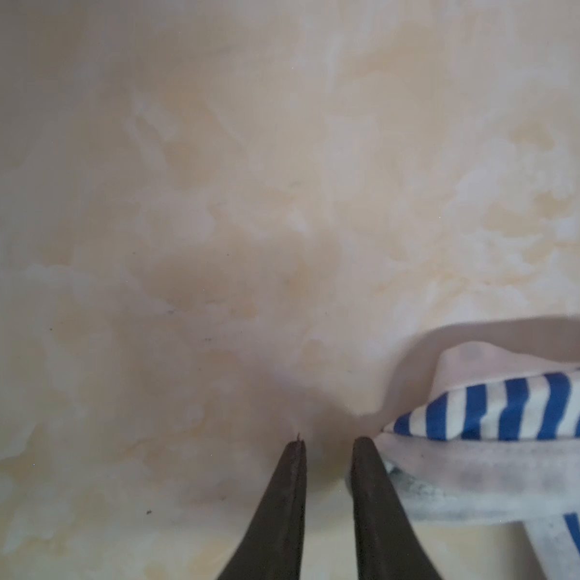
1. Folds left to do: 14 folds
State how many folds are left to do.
14 folds
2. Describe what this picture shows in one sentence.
Two dark gripper fingers are at the edge of a folded white cloth with blue stripes, lying on a cream and beige marbled surface.
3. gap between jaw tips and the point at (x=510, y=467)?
Roughly 2.0 in.
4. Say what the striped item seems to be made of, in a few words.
Fabric, probably woven cloth.
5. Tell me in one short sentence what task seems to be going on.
The gripper seems to be grasping or folding a piece of cloth.
